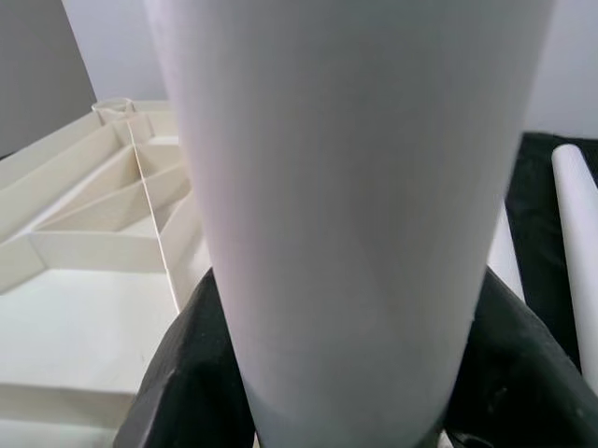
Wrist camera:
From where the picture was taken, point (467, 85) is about 1.7 inches away.
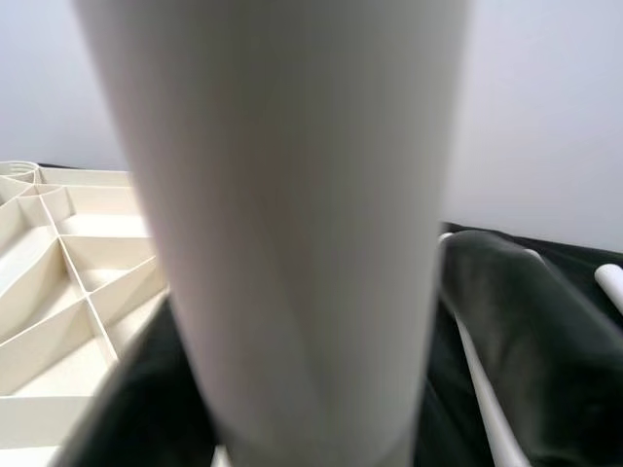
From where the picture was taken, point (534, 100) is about 15.3 inches away.
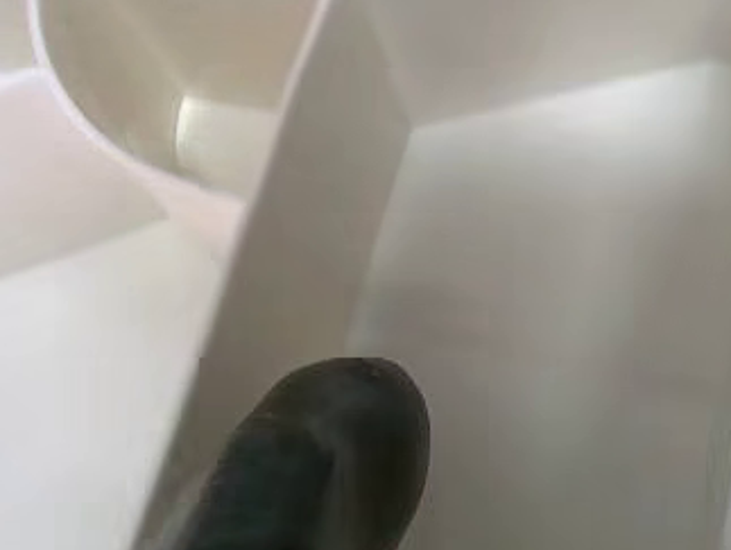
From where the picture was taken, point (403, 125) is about 5.3 inches away.
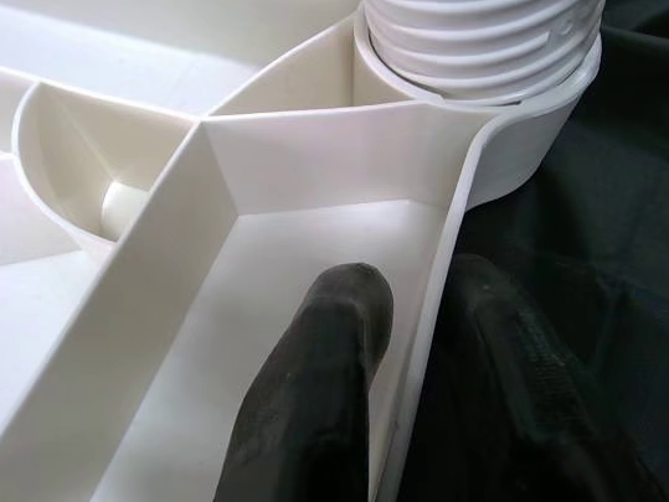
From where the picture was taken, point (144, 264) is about 4.5 inches away.
